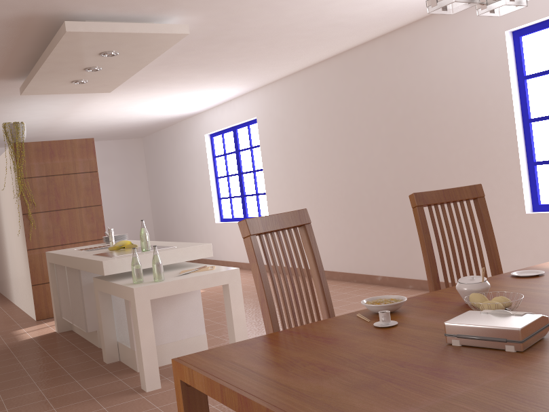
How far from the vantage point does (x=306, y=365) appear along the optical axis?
1371mm

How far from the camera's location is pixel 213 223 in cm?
977

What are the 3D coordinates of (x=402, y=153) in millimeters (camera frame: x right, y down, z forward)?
(1235, -507, 5889)

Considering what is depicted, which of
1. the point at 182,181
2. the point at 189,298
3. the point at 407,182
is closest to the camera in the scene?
the point at 189,298

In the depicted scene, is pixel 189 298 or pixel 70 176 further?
pixel 70 176

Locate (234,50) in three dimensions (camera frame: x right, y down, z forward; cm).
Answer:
(-38, -148, 572)

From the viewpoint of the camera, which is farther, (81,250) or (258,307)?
(258,307)

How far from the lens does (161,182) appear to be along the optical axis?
38.0 ft

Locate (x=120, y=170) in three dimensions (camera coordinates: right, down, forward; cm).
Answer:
(-309, -72, 1195)

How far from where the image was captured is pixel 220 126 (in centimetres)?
913

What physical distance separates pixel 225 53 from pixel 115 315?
2757 mm

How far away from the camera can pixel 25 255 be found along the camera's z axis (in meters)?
6.76

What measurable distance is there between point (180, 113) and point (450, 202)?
736 centimetres

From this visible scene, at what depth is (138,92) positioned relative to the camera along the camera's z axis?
7210mm

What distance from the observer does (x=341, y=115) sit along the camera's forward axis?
6610mm

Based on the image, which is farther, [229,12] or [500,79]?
[500,79]

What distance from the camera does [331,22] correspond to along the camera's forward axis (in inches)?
203

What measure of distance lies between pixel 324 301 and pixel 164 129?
943 cm

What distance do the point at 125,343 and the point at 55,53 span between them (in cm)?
223

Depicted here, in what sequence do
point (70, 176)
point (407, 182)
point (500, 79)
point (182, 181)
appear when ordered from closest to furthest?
point (500, 79)
point (407, 182)
point (70, 176)
point (182, 181)

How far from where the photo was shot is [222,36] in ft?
16.9

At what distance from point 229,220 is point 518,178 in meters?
5.37

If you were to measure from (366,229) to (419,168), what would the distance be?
3.46 ft
